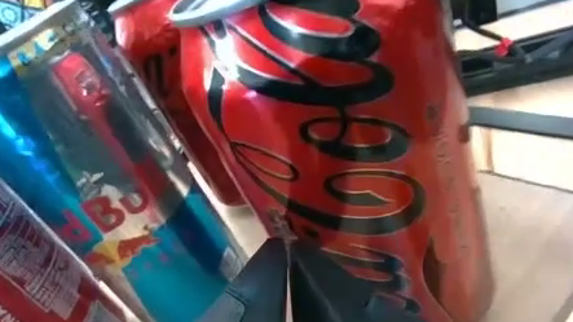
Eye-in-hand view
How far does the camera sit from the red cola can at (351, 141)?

~9.4 centimeters.

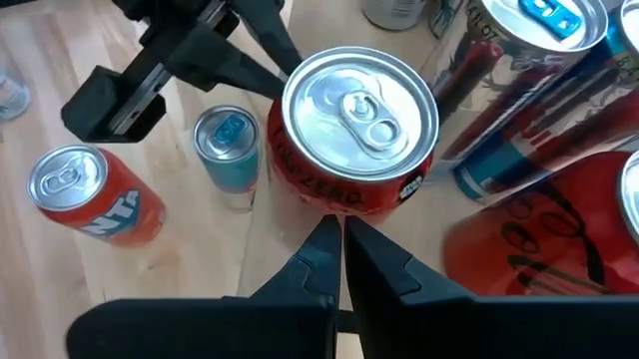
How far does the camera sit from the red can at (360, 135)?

~11.7 centimeters.

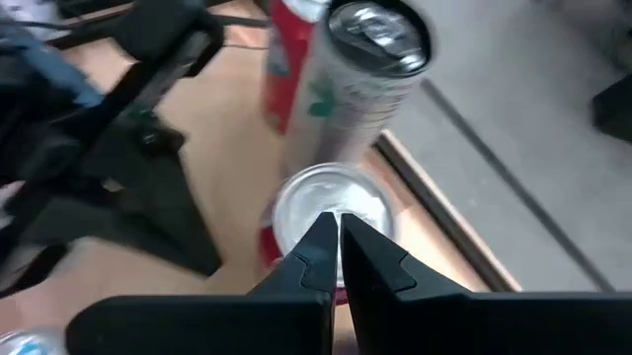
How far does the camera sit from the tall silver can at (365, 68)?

~13.3 centimeters.

